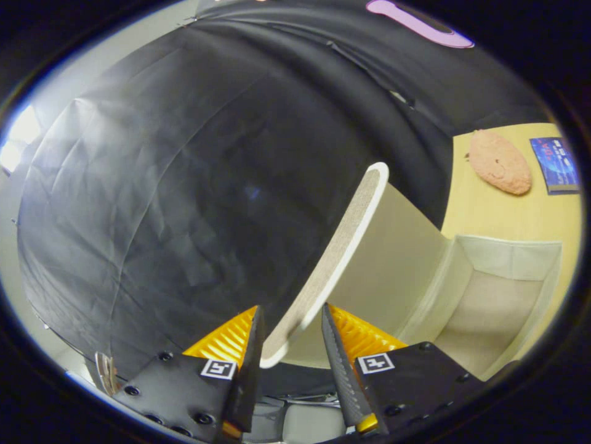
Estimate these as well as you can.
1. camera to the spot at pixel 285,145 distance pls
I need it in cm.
Approx. 43.0 cm
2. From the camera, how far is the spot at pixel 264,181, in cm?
Approx. 42.0 cm
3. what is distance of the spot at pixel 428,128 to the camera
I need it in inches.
Approx. 19.3 in
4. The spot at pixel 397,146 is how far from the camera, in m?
Approx. 0.475 m
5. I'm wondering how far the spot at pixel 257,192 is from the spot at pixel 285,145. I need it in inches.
Approx. 5.6 in
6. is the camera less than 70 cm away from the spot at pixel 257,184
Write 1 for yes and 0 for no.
1
